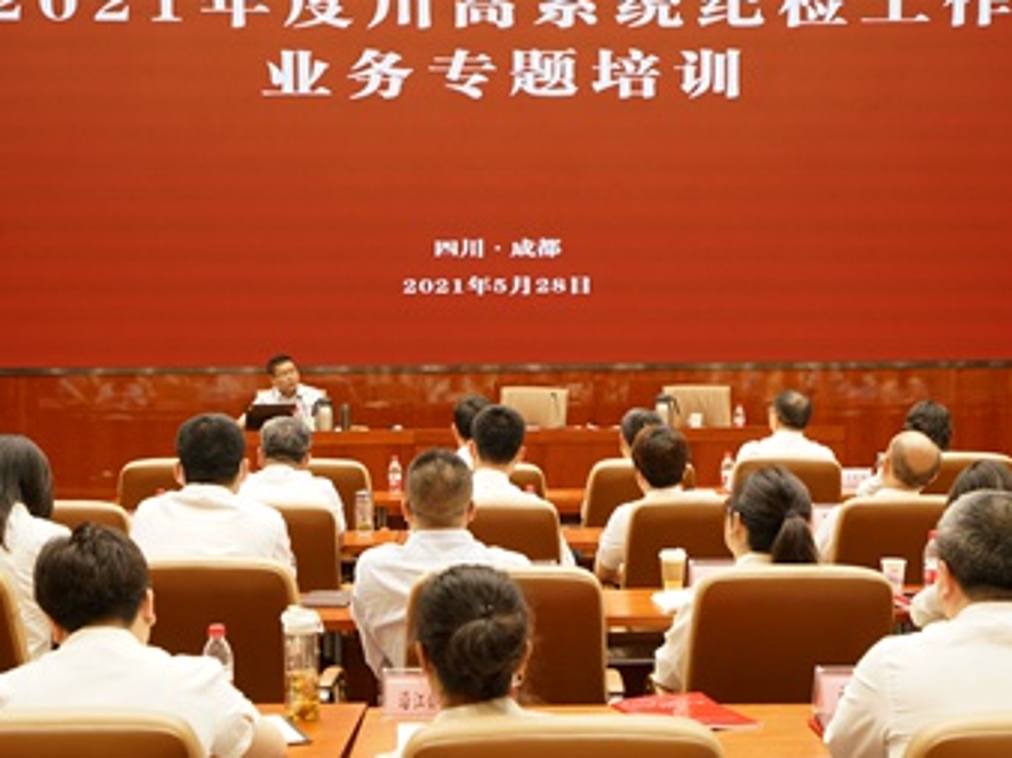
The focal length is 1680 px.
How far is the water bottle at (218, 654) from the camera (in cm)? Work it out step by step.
Endpoints: (214, 622), (229, 678)
Real size: about 11.7 cm
Apparent size = sqrt((229 - 214)^2 + (678 - 622)^2) = 58 px
Distance = focal length * real size / apparent size = 1680 * 11.7 / 58 = 338.9 cm
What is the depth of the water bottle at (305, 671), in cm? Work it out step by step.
Endpoints: (301, 605), (306, 722)
Real size: about 23.3 cm
Apparent size = sqrt((306 - 301)^2 + (722 - 605)^2) = 117 px
Distance = focal length * real size / apparent size = 1680 * 23.3 / 117 = 334.6 cm
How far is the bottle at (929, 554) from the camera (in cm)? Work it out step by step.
Endpoints: (931, 532), (930, 586)
Real size: about 15.6 cm
Apparent size = sqrt((931 - 930)^2 + (586 - 532)^2) = 54 px
Distance = focal length * real size / apparent size = 1680 * 15.6 / 54 = 485.3 cm
